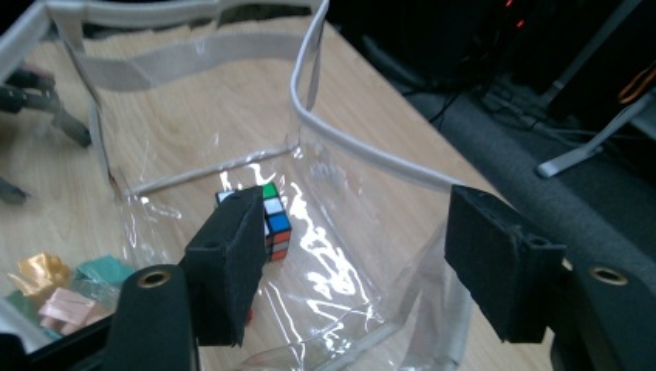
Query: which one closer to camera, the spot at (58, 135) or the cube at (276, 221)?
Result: cube at (276, 221)
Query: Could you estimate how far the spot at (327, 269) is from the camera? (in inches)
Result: 13.3
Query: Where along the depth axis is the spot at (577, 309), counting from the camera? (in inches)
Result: 2.4
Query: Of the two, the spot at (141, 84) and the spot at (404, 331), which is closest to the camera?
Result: spot at (141, 84)
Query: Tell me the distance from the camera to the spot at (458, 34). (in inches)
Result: 58.0
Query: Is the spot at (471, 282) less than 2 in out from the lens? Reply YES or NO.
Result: NO
